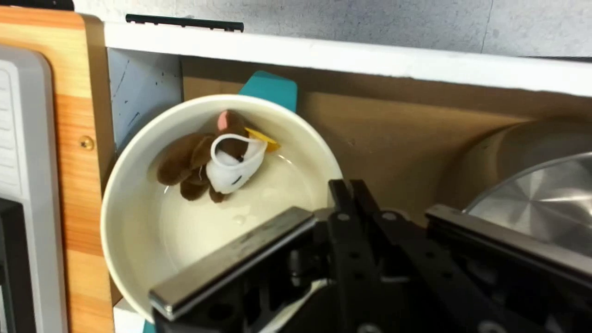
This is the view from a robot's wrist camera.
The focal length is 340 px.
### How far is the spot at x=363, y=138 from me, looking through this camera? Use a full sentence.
Relative to the camera, the spot at x=363, y=138 sits at a depth of 23.2 centimetres.

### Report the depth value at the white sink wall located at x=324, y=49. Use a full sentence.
In camera coordinates, the white sink wall located at x=324, y=49 has a depth of 14.9 centimetres.

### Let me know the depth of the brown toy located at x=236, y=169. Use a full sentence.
The distance between the lens and the brown toy located at x=236, y=169 is 19.4 centimetres.

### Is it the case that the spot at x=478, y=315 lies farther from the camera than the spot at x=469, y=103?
nope

